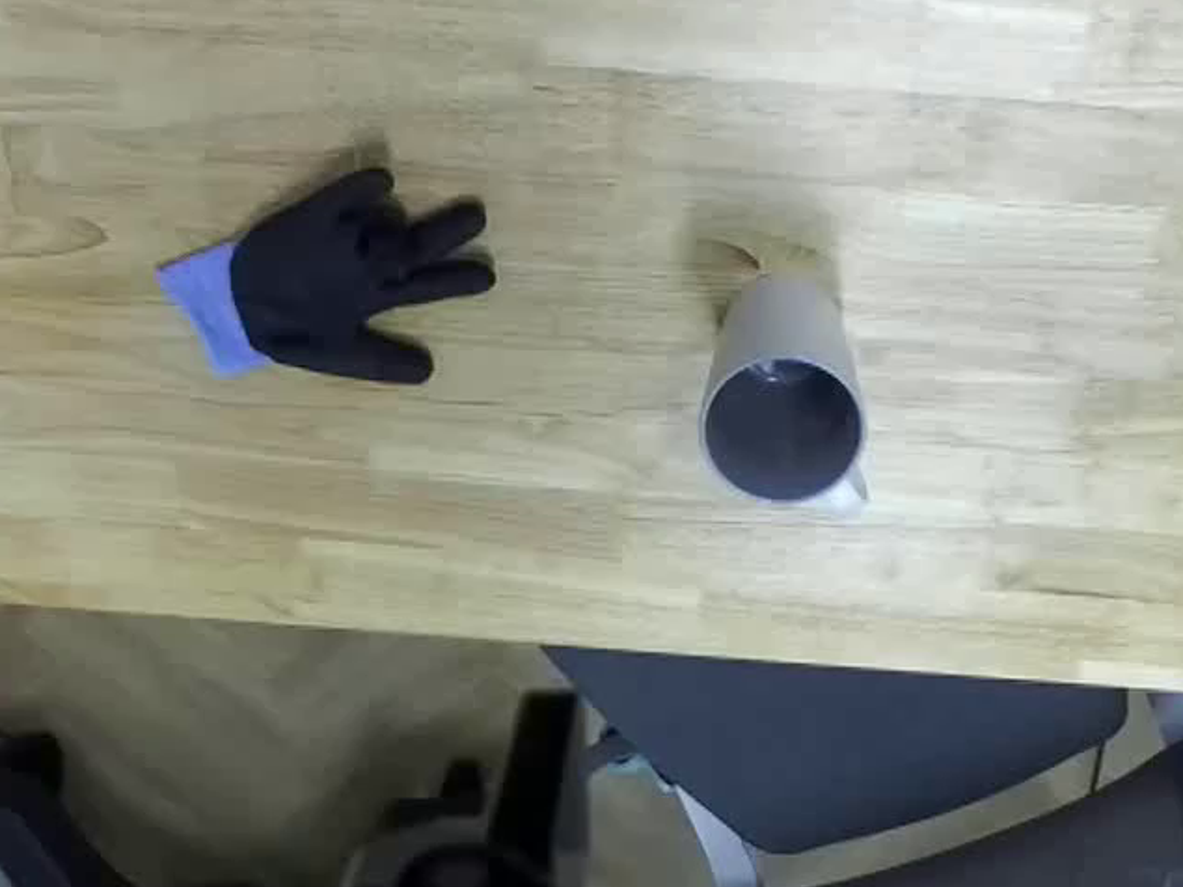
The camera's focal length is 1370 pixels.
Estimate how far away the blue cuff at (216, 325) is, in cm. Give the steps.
True size ≈ 7.1 cm
Endpoints: (192, 255), (234, 375)
Size in pixels = sqrt((234 - 192)^2 + (375 - 255)^2) = 127 px
Depth = focal length * true size / size in pixels = 1370 * 7.1 / 127 = 76.6 cm
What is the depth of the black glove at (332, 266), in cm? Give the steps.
True size ≈ 13.3 cm
Endpoints: (235, 247), (471, 294)
Size in pixels = sqrt((471 - 235)^2 + (294 - 247)^2) = 241 px
Depth = focal length * true size / size in pixels = 1370 * 13.3 / 241 = 75.6 cm
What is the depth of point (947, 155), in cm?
73.1
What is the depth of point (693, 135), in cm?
73.2
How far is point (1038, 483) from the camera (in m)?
0.839
